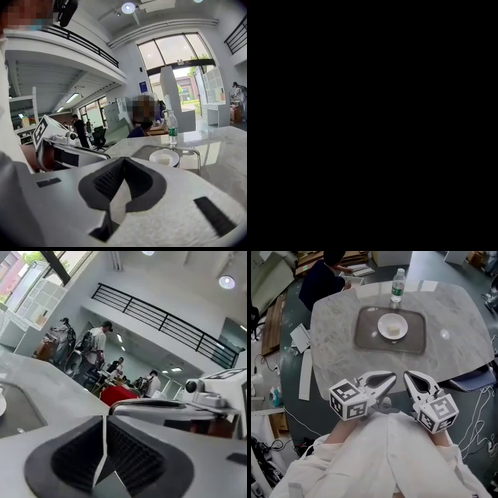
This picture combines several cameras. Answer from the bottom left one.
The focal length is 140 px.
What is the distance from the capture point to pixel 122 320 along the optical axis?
15.363ft

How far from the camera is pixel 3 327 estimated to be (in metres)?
2.131

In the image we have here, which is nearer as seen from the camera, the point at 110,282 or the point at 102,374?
the point at 102,374

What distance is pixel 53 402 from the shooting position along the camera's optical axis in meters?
0.510

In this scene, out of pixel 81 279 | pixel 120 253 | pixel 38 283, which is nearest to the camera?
pixel 38 283

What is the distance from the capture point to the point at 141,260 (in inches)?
189.26

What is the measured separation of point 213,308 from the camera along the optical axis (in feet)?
15.010

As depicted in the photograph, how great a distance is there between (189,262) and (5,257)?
628.7cm

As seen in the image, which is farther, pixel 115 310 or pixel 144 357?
pixel 144 357

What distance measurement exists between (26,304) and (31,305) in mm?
181

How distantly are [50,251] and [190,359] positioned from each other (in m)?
5.517

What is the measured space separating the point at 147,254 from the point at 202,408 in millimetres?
5539

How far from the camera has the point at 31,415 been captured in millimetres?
350

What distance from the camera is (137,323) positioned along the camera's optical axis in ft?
15.275

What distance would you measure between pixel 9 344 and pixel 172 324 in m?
5.125

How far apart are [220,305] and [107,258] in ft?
16.420

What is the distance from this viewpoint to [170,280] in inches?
185.73

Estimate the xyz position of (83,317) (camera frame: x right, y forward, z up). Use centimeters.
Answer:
(-169.7, 525.4, 239.2)

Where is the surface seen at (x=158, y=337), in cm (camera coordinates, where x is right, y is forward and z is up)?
(123.8, 461.3, 124.5)

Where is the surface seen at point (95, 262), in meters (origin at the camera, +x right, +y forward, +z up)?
(-0.947, 3.841, 4.072)

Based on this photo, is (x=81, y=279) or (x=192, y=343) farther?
(x=192, y=343)

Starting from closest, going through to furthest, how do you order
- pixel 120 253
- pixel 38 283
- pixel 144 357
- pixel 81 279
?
1. pixel 38 283
2. pixel 81 279
3. pixel 120 253
4. pixel 144 357

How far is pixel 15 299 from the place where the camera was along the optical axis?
2.659 m
